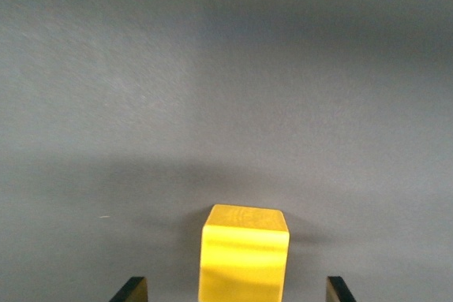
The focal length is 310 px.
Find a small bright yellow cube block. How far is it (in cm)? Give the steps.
Position in the image: (244, 239)
Edge pixels: (201, 253), (286, 260)
Apparent size = √((286 - 201)² + (260 - 253)²) = 85 px
Actual size ≈ 4.8 cm
Distance = focal length · actual size / apparent size = 310 · 4.8 / 85 = 17.5 cm
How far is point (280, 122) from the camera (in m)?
0.21
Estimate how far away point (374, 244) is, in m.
0.23
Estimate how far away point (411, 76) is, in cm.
20.6
